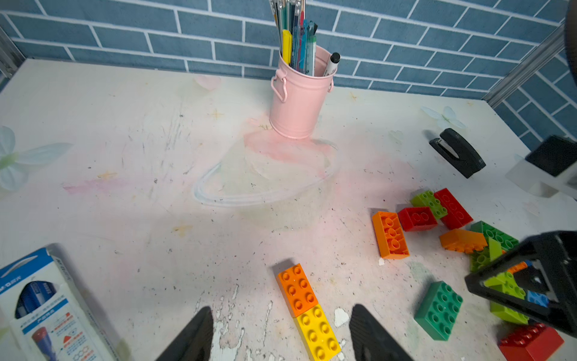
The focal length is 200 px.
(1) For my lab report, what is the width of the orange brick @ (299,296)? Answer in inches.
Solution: 1.3in.
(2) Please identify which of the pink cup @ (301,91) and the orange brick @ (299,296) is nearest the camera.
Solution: The orange brick.
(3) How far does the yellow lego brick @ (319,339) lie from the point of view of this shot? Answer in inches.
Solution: 8.8in.
